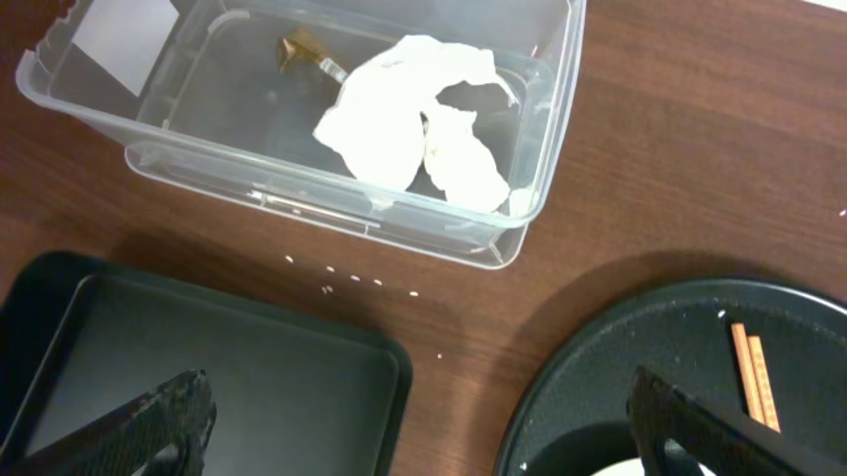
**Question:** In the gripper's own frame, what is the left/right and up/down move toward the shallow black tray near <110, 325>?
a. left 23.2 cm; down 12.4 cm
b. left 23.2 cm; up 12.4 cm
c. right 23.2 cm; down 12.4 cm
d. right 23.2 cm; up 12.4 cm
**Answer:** a.

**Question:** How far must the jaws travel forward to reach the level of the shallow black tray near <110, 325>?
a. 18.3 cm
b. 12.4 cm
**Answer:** a.

